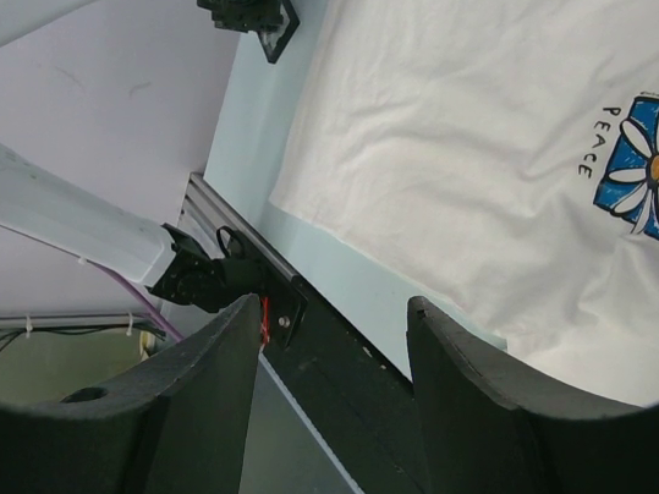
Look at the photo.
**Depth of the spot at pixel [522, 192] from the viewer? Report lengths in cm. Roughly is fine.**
35 centimeters

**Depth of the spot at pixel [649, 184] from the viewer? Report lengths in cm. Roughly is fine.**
28 centimeters

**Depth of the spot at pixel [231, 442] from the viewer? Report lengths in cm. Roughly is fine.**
10 centimeters

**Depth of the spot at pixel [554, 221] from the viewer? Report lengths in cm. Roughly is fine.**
33 centimeters

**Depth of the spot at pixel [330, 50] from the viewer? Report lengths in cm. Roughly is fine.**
55 centimeters

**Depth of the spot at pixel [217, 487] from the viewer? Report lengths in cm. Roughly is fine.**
9 centimeters

